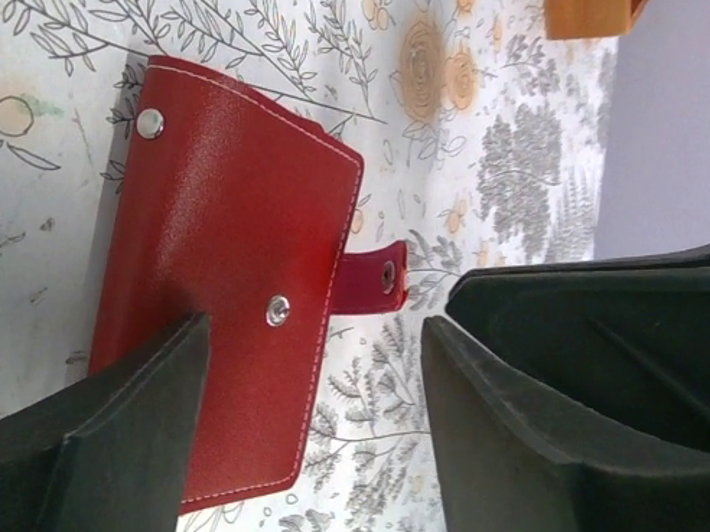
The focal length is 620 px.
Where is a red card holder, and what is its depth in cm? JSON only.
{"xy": [241, 179], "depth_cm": 15.5}
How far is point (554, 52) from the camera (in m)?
0.410
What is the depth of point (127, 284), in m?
0.138
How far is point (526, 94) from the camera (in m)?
0.373
